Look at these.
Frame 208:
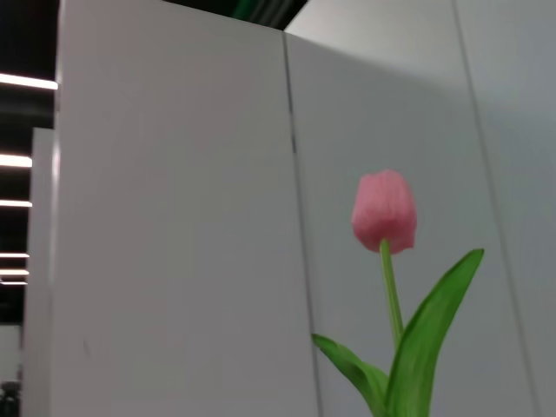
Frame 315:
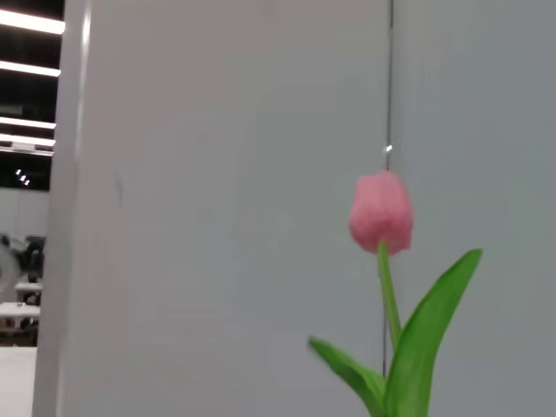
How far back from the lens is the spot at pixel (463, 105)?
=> 70.2 centimetres.
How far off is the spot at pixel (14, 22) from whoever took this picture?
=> 433.0 centimetres.
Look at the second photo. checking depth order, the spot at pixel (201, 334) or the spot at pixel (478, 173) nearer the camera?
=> The spot at pixel (201, 334).
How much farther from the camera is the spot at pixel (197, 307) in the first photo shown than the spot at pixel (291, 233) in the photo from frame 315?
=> 14.6 centimetres.
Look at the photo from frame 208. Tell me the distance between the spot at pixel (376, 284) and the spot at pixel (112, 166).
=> 44.8 centimetres.
